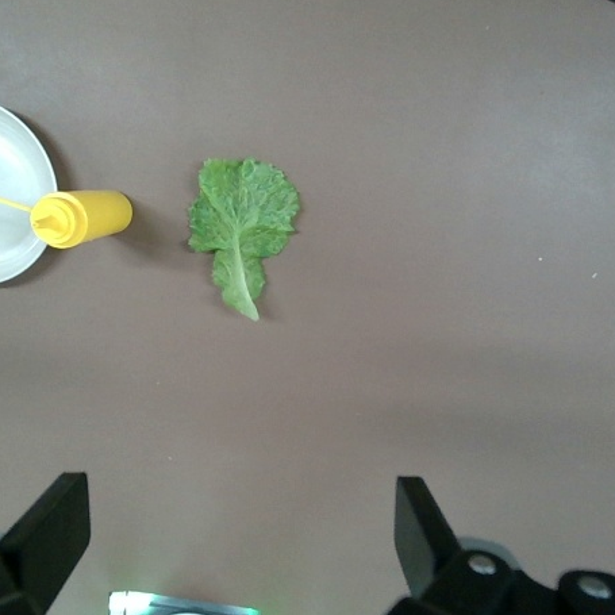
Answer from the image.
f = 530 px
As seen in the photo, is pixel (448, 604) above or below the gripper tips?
Below.
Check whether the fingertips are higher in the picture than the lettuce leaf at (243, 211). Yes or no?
No.
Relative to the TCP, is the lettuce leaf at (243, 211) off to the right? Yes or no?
no
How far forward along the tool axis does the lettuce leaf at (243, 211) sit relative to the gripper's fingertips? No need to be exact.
Approximately 0.41 meters.
